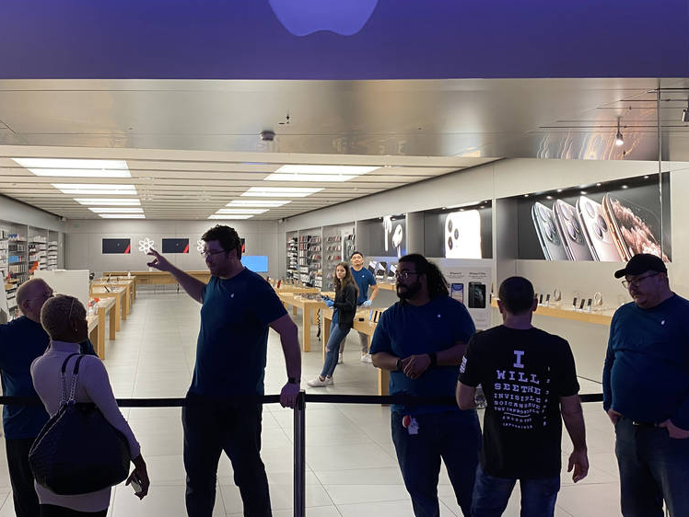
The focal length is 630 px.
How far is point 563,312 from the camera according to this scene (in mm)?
8023

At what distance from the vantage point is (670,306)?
9.04ft

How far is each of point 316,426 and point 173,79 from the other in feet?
12.5

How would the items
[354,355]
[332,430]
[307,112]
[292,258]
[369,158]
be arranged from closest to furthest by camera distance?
1. [307,112]
2. [332,430]
3. [369,158]
4. [354,355]
5. [292,258]

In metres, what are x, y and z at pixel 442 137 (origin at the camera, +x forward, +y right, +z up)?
(4.74, 0.73, 0.91)

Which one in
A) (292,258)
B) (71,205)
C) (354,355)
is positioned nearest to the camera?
(354,355)

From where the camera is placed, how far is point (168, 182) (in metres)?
11.4

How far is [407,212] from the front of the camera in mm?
12557

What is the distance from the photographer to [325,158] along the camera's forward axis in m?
8.45

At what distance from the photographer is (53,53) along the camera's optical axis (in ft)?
9.26

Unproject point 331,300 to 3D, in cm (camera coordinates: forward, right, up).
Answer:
(1037, -22, -68)

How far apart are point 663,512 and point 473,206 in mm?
7984

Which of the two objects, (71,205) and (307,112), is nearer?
(307,112)

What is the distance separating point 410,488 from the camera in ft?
10.2

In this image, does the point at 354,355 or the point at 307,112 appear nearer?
the point at 307,112

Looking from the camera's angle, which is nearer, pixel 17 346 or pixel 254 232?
pixel 17 346

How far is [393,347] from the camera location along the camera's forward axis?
3.12m

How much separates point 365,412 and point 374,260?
8399 millimetres

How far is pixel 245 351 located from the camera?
3000 millimetres

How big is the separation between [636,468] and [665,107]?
1.93m

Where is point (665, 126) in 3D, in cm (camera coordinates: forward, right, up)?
(407, 203, 84)

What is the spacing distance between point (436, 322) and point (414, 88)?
1.16 m

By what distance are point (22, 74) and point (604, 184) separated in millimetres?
6762
